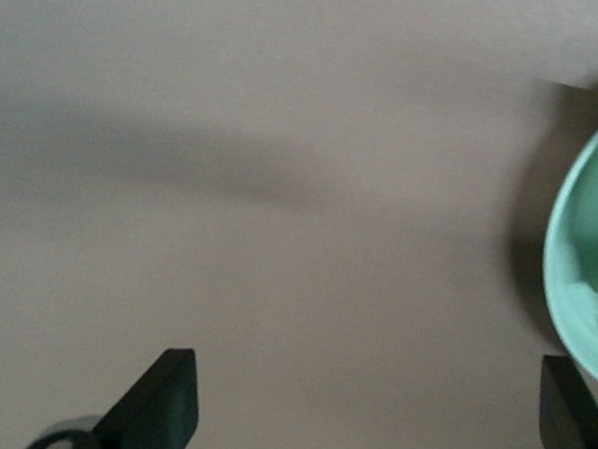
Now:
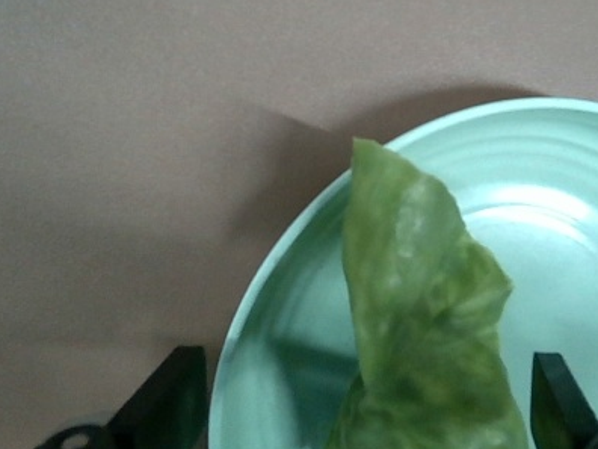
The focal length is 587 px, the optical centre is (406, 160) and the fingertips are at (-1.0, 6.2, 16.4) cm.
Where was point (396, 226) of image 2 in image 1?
out of view
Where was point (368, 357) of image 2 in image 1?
out of view
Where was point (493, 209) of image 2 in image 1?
out of view
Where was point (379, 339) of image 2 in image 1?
out of view
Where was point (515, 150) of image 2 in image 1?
out of view
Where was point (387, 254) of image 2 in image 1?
out of view
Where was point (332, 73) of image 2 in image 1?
[590, 53]
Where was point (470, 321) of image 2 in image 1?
out of view
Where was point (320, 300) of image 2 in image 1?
[591, 192]
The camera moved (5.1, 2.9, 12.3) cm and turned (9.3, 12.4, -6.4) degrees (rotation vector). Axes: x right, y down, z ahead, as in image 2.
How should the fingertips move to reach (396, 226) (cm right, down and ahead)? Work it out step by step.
In image 1: out of view, so can't triangulate
Depth ≈ 14.8 cm
Right of the camera = (x − centre x) × depth / focal length = (396 − 406) × 14.8 / 587 = -0.3 cm
Down from the camera = (y − centre y) × depth / focal length = (226 − 160) × 14.8 / 587 = 1.7 cm
Offset = (right, down, depth) − fingertips = (-0.3, 1.7, 14.8) − (-1.0, 6.2, 16.4) = (0.7, -4.5, -1.6) cm
If I closed now, would that point be between the fingertips? no
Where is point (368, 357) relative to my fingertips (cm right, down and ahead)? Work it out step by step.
In image 1: out of view, so can't triangulate
Depth ≈ 14.9 cm
Right of the camera = (x − centre x) × depth / focal length = (368 − 406) × 14.9 / 587 = -1.0 cm
Down from the camera = (y − centre y) × depth / focal length = (357 − 160) × 14.9 / 587 = 5.0 cm
Offset = (right, down, depth) − fingertips = (-1.0, 5.0, 14.9) − (-1.0, 6.2, 16.4) = (0.0, -1.2, -1.5) cm
If I closed now, would that point be between the fingertips? maybe
